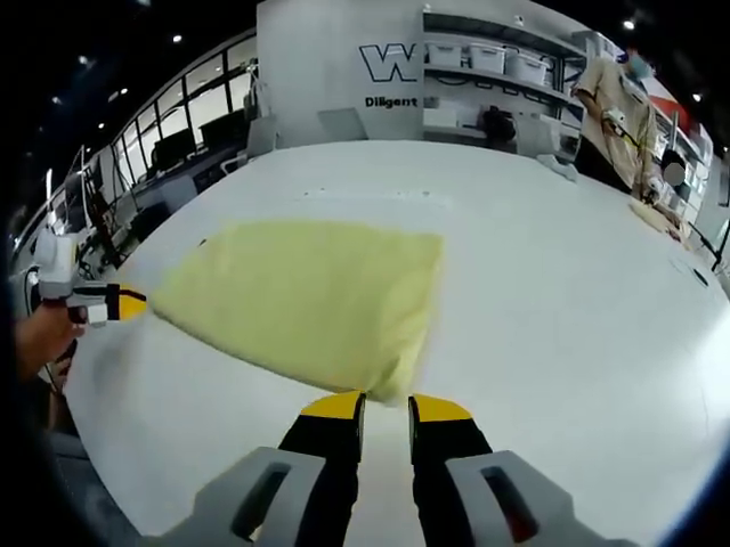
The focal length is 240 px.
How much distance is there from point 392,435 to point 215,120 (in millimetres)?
4071

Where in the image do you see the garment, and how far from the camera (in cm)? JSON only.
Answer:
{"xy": [308, 296], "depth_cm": 22.2}

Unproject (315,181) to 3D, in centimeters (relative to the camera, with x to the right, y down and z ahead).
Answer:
(-14.4, -23.2, 49.1)

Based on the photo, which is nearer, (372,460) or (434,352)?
(372,460)

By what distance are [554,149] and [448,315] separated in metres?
1.962

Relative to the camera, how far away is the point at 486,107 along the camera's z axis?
70.30 inches

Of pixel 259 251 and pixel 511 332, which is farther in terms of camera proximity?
pixel 259 251

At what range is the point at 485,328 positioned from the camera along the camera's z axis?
0.642 feet

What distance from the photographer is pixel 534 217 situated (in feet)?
1.144

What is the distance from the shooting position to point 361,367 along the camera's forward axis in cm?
16.7

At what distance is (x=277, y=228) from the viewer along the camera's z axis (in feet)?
1.083

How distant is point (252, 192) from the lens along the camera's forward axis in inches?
19.48

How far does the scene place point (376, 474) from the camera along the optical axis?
116mm

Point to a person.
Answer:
[616, 114]

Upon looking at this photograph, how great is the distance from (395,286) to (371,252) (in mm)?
63

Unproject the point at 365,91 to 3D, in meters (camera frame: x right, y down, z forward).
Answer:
(-0.144, -1.994, 1.880)

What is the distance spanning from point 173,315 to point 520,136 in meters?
1.790

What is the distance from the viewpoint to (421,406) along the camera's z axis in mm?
92

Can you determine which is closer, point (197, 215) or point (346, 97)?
point (197, 215)
